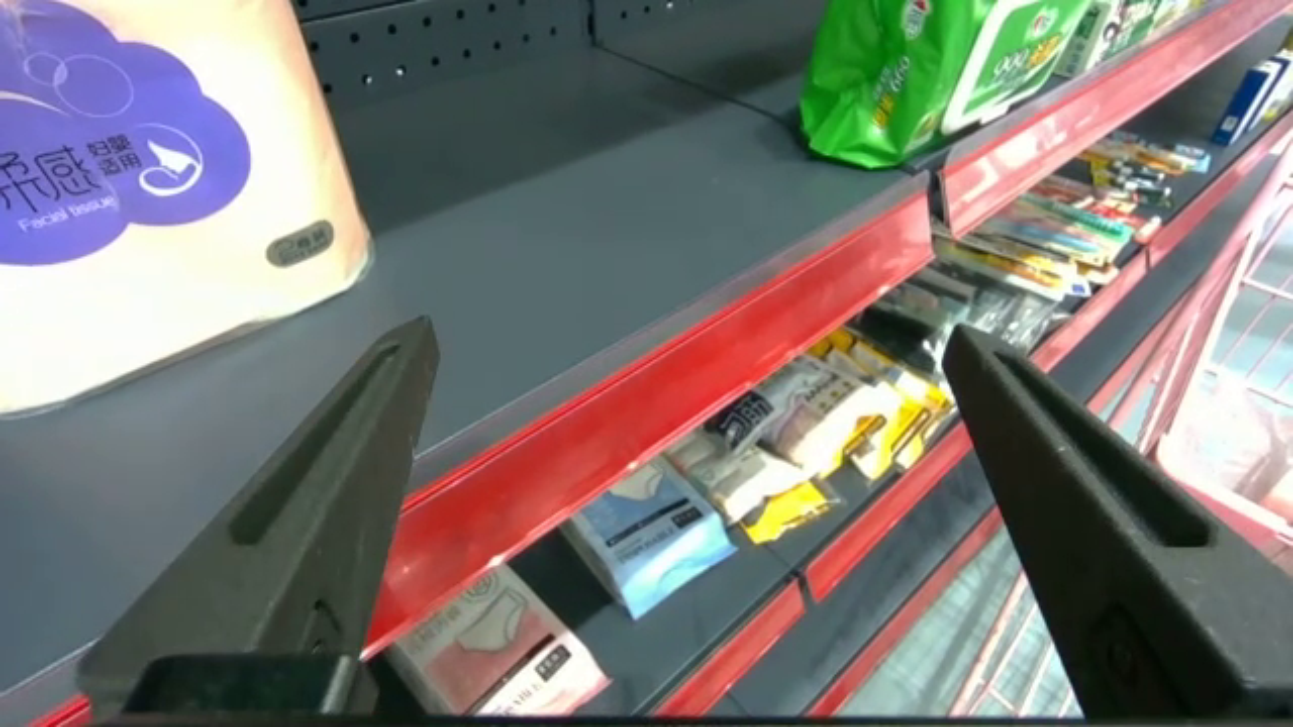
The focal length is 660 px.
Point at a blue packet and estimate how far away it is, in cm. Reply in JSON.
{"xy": [649, 536], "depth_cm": 61.3}
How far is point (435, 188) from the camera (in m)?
0.351
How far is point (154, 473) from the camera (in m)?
0.217
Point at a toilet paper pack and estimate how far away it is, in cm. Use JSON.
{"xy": [491, 659], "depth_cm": 52.9}
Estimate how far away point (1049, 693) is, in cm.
100.6
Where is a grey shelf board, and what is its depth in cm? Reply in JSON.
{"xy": [590, 200], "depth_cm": 33.9}
